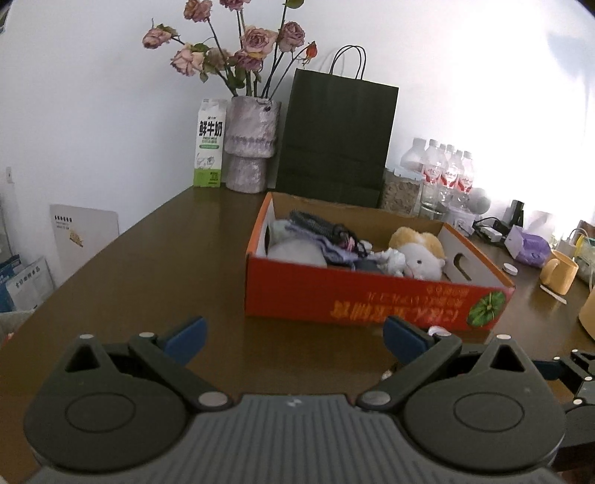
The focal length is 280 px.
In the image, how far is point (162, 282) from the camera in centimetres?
31.5

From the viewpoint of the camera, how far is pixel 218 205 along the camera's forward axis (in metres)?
0.588

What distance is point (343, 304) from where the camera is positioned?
27.2 cm

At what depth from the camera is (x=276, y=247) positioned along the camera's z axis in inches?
13.22

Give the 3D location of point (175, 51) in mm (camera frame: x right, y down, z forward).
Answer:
(-360, -592, 621)

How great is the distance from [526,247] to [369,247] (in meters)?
0.496

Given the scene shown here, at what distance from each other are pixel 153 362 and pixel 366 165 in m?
0.650

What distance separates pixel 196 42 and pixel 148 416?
0.890 meters

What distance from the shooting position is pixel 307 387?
21.5 centimetres

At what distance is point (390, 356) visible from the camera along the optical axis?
10.13 inches

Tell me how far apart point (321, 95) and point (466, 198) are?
20.37 inches

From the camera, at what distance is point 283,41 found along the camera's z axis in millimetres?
471

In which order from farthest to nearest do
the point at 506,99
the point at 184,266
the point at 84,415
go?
the point at 506,99 > the point at 184,266 > the point at 84,415

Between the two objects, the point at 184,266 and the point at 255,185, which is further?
the point at 255,185

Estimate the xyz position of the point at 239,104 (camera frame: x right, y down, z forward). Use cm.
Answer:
(-13.4, -34.6, 59.1)

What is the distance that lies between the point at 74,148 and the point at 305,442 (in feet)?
3.825

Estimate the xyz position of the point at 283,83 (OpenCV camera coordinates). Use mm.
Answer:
(-33, -446, 653)

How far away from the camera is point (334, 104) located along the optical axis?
59.1 centimetres

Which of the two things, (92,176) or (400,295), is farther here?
(92,176)

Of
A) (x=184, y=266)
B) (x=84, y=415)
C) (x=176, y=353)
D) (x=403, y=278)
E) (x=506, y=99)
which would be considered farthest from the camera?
(x=506, y=99)

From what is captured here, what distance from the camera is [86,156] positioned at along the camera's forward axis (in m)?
0.763

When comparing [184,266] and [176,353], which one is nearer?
[176,353]

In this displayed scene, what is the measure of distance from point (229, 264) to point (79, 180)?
897 millimetres
